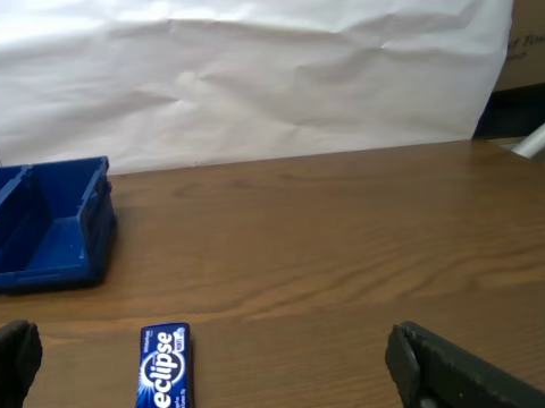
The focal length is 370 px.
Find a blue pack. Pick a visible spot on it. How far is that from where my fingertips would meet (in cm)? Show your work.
Where the fingertips would meet: at (219, 321), depth: about 9.9 cm
Blue pack: at (166, 356), depth: about 26.9 cm
Ahead = object depth - fingertip depth = 26.9 - 9.9 = 17.0 cm
Right of the fingertips: about -3.8 cm
Down from the fingertips: about 7.7 cm
Distance = sqrt(ahead^2 + right^2 + down^2) = sqrt(17.0^2 + (-3.8)^2 + 7.7^2) = 19.0 cm
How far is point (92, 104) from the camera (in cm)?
56.2
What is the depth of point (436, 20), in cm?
55.1
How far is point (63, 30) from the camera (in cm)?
50.8
